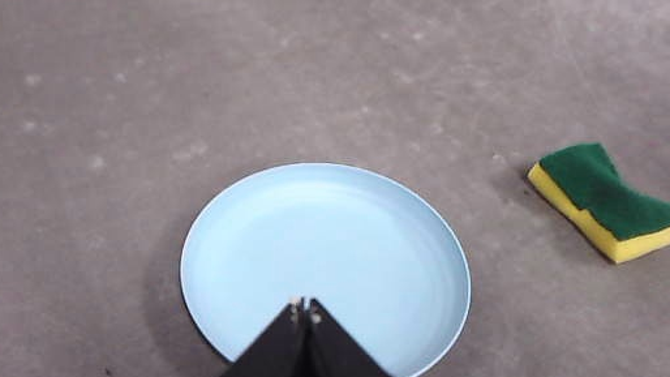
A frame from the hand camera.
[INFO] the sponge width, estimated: 5.5 cm
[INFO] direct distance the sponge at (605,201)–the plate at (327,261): 23.0 cm
